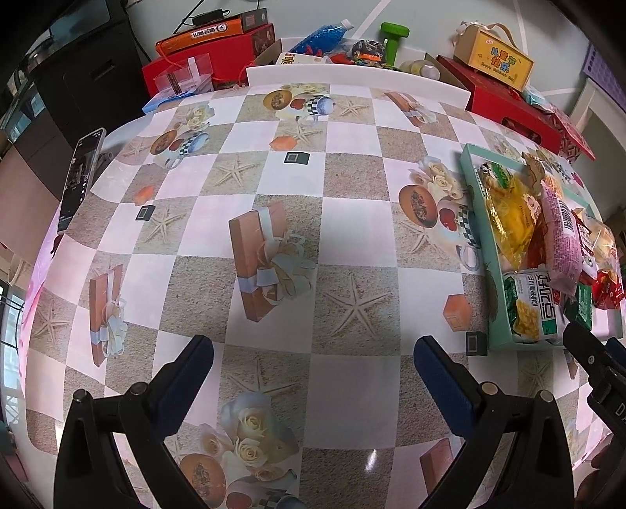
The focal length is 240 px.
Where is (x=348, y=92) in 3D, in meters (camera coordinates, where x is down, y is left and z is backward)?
(-0.257, -0.053, -0.278)

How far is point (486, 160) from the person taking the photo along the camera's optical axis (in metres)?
0.208

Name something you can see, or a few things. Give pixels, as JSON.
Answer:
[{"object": "dark phone", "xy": [80, 178]}]

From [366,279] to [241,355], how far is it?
10.4 centimetres

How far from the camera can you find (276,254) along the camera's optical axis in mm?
184

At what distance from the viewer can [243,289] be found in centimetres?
17.3

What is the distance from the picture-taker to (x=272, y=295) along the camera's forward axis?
0.171m

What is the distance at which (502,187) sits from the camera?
18.9 centimetres

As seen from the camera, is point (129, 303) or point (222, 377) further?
point (129, 303)

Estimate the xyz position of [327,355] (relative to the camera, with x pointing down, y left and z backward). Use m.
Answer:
(0.057, -0.010, -0.153)

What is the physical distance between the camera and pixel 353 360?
0.150 metres

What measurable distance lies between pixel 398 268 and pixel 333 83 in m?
0.336

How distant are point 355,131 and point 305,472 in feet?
1.091

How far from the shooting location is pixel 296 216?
0.198 m

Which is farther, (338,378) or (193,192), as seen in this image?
(193,192)

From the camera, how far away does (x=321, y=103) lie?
10.58 inches

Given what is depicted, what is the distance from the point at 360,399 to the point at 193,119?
394 mm
